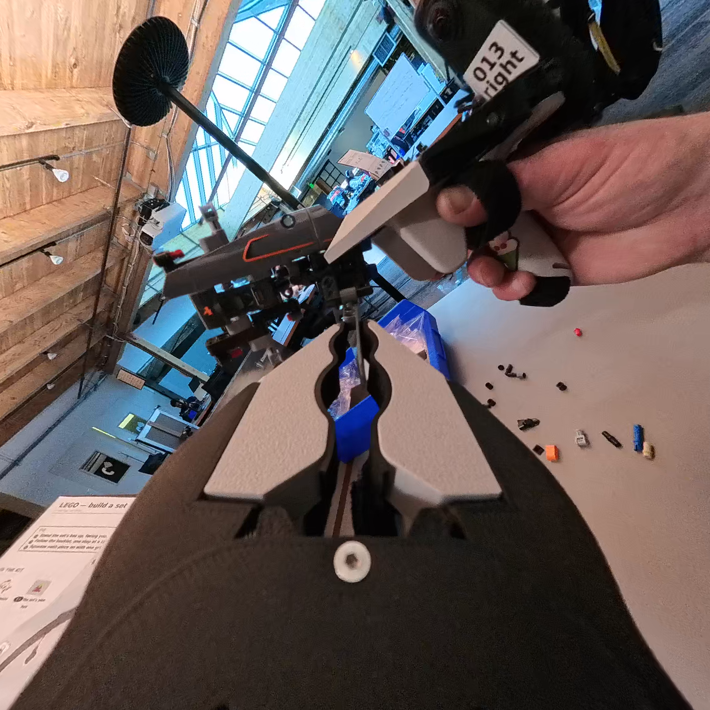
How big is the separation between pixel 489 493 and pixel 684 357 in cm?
33.2

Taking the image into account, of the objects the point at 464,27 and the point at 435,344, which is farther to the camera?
the point at 435,344

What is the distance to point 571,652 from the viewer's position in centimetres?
4.0

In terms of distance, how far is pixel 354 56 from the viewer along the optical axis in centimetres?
497.3

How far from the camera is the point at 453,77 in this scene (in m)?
3.862

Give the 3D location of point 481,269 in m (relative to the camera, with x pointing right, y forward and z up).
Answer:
(0.081, 0.191, 0.055)

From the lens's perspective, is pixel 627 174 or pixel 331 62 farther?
pixel 331 62

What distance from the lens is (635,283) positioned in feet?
1.116

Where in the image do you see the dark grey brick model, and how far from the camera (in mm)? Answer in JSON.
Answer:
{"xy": [246, 253], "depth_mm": 159}

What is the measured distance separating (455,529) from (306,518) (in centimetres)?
52.2

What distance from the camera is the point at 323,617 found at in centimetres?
4.3

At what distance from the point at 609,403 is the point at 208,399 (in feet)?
16.065

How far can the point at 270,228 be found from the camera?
0.531 feet

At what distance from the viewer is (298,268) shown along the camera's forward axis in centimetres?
17.2

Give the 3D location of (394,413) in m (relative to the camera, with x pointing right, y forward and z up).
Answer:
(0.011, 0.083, -0.016)

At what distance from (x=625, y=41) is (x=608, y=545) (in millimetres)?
2050

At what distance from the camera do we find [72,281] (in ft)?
13.950

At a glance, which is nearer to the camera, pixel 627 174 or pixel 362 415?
pixel 627 174
